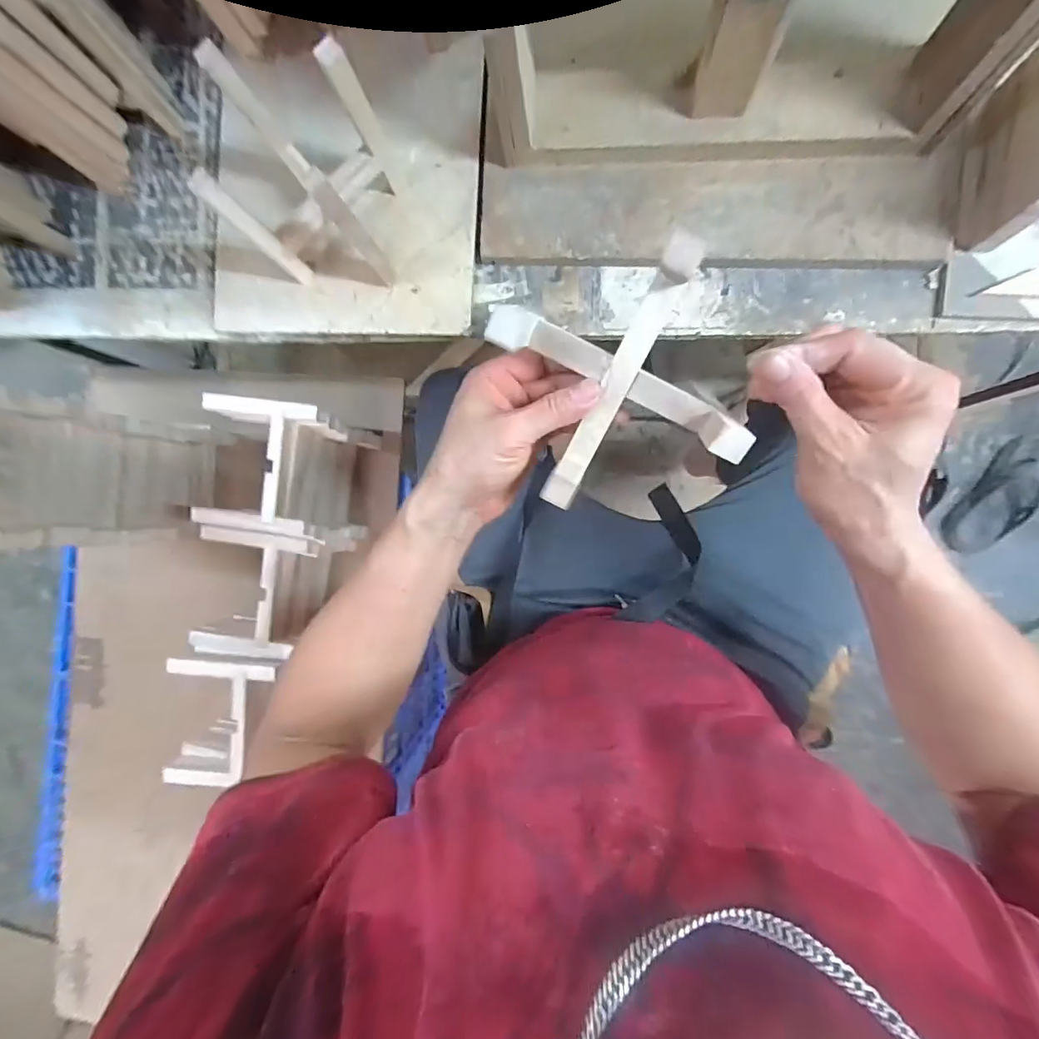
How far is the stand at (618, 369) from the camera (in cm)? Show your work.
Edges: (675, 229), (736, 464)
Physical span ≈ 15.0 cm
Span in the image = √((736 − 675)² + (464 − 229)²) = 243 px
Focal length ≈ 480 px
Depth = focal length × physical span ÷ span in the image = 480 × 15.0 ÷ 243 = 29.6 cm
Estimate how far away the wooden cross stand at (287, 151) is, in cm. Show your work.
Edges: (193, 54), (388, 284)
Physical span ≈ 28.6 cm
Span in the image = √((388 − 193)² + (284 − 54)²) = 302 px
Depth = focal length × physical span ÷ span in the image = 480 × 28.6 ÷ 302 = 45.5 cm
